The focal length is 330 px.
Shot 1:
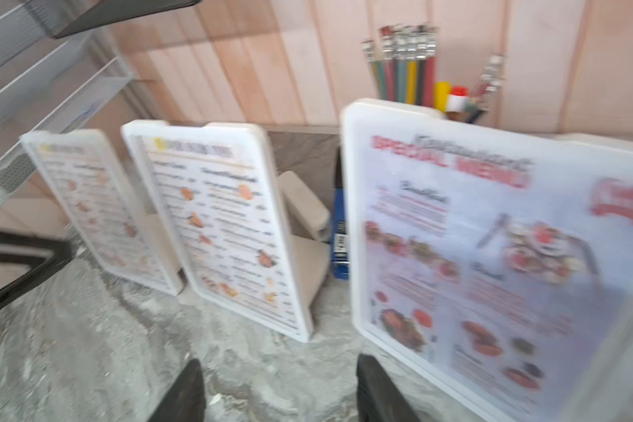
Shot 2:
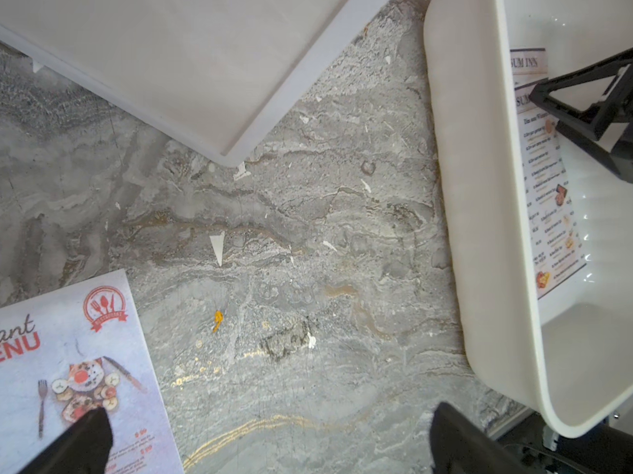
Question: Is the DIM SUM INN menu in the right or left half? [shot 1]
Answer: Left.

